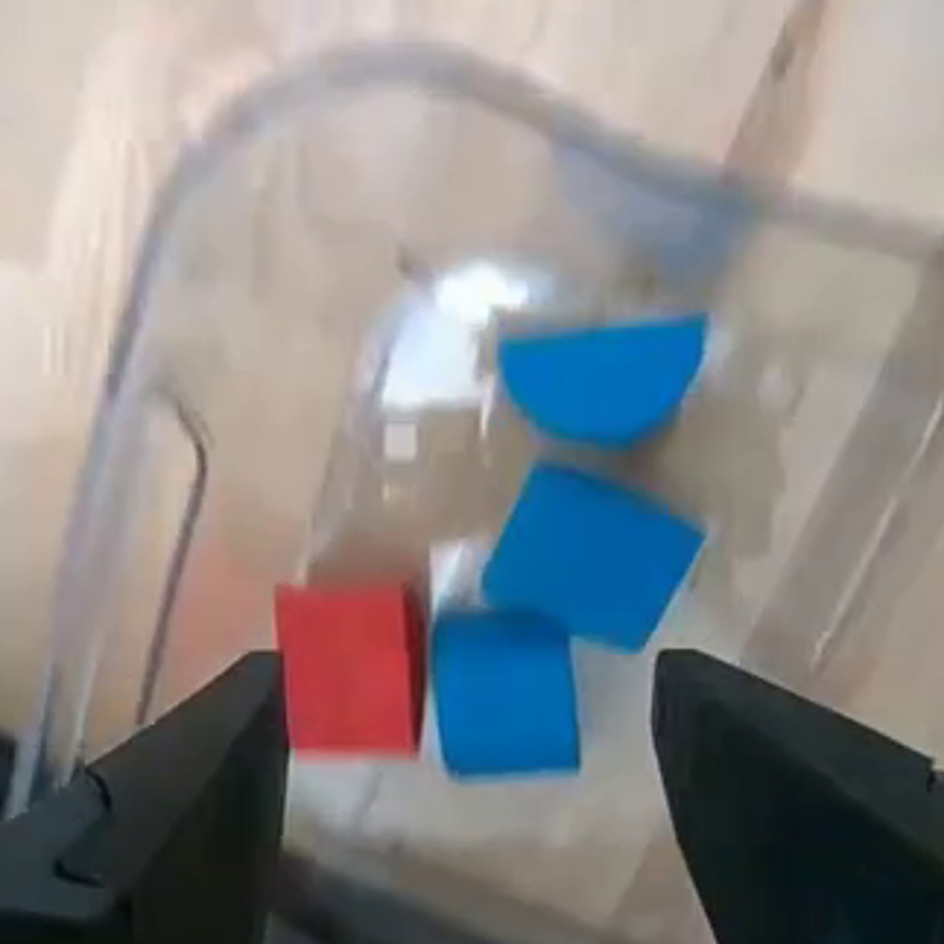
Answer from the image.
1. For moving the blue half-round block at (594, 381) to the red block at (349, 629), state the direction in the image: up or down.
Down.
2. In the photo, does the blue half-round block at (594, 381) lie right or left of the red block at (349, 629)?
Right.
